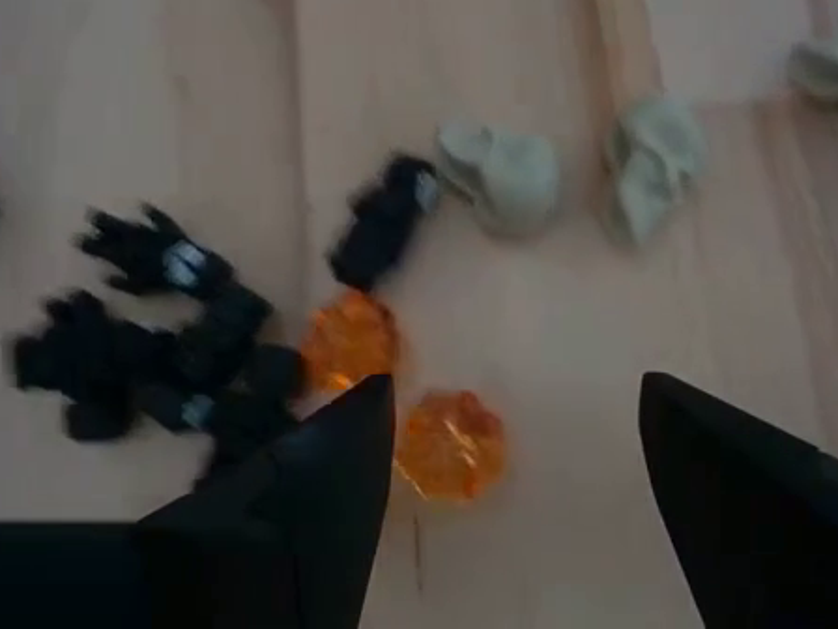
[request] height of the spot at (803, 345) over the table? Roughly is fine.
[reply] 0 millimeters
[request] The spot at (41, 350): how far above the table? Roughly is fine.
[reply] 15 millimeters
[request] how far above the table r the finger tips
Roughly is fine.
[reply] 30 millimeters
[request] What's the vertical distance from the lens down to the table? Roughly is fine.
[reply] 141 millimeters
